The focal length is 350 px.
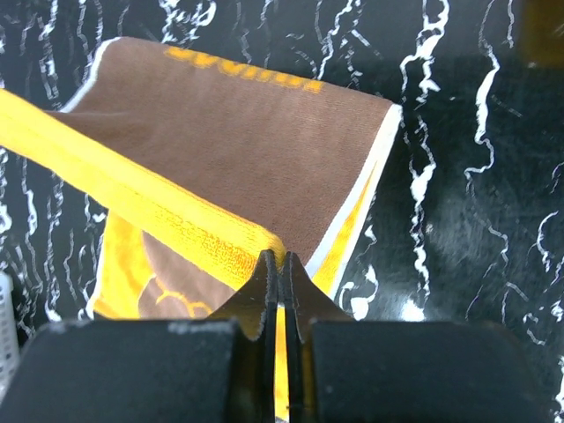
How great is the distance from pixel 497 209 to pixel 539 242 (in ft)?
0.11

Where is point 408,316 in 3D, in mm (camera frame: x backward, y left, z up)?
(-268, -96, -79)

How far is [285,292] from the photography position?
10.1 centimetres

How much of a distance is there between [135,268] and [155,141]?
160 mm

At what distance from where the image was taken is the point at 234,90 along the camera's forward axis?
271mm

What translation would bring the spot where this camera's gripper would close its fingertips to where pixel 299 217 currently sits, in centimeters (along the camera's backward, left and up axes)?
(-5.9, -1.0, 1.8)

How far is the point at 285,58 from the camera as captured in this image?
10.95 inches

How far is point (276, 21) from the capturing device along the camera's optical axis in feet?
0.91

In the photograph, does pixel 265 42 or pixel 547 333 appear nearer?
pixel 547 333

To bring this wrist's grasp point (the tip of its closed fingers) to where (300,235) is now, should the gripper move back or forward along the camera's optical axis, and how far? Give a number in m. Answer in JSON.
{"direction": "forward", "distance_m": 0.048}

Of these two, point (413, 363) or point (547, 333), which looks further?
point (547, 333)

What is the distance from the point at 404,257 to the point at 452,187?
0.06 metres

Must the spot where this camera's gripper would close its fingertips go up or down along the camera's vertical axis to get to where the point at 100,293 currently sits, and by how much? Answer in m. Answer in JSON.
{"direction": "down", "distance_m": 0.067}

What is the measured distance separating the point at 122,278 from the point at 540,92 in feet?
1.28

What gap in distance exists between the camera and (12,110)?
0.619 feet

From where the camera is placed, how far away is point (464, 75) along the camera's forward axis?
23.6 centimetres

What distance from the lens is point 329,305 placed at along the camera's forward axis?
88mm

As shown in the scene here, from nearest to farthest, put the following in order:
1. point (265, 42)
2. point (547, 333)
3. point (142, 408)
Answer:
point (142, 408) < point (547, 333) < point (265, 42)

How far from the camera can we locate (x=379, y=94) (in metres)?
0.26

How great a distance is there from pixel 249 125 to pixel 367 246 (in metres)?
0.13

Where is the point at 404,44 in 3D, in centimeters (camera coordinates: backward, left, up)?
(-24.7, -8.6, 12.3)

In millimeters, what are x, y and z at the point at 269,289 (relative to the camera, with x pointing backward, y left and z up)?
(-101, 5, -22)

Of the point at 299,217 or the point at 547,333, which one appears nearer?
the point at 299,217

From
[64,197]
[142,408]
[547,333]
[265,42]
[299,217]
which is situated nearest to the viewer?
[142,408]

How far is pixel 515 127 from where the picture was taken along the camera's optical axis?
0.23m

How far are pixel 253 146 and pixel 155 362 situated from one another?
8.87 inches

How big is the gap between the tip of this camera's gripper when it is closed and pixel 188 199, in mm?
52
